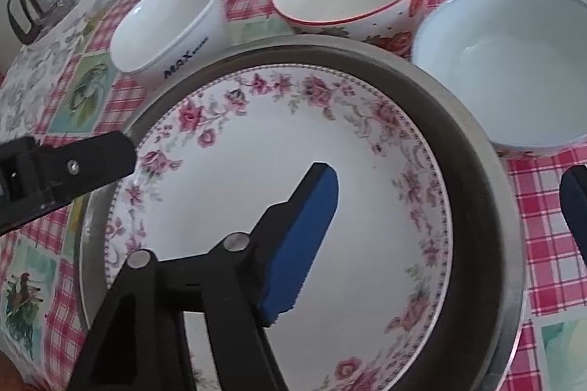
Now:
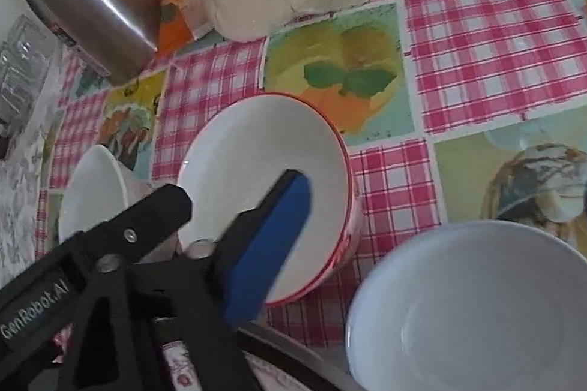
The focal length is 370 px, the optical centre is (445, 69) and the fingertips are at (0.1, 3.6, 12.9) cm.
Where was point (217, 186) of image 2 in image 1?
out of view
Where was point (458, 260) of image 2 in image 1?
[505, 18]
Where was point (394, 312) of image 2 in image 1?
[454, 44]
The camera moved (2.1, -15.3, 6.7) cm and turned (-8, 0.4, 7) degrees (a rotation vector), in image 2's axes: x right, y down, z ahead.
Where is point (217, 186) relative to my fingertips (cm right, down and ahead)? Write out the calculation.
In image 1: out of view, so can't triangulate
Estimated depth ≈ 18.0 cm
Right of the camera ≈ -13.4 cm
Down from the camera ≈ 6.9 cm
Offset = (right, down, depth) - fingertips = (-13.4, 6.9, 18.0) - (0.1, 3.6, 12.9) = (-13.5, 3.3, 5.1) cm
Between the fingers? no
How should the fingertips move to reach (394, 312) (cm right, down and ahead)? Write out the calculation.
In image 1: (454, 44)
Lens distortion: too large to triangulate
Estimated depth ≈ 14.1 cm
Right of the camera ≈ -2.3 cm
Down from the camera ≈ 11.1 cm
Offset = (right, down, depth) - fingertips = (-2.3, 11.1, 14.1) - (0.1, 3.6, 12.9) = (-2.4, 7.5, 1.2) cm
Between the fingers? no
